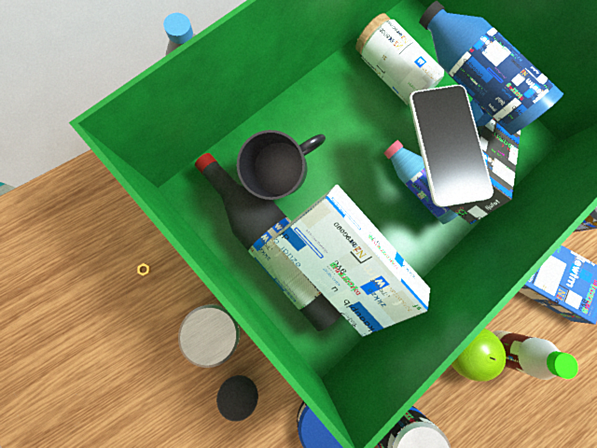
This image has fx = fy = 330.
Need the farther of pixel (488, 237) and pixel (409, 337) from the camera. pixel (488, 237)
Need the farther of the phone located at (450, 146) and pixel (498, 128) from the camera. pixel (498, 128)
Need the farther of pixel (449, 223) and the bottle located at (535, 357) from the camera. pixel (449, 223)
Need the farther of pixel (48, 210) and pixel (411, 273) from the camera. pixel (48, 210)
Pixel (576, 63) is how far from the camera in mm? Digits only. 489
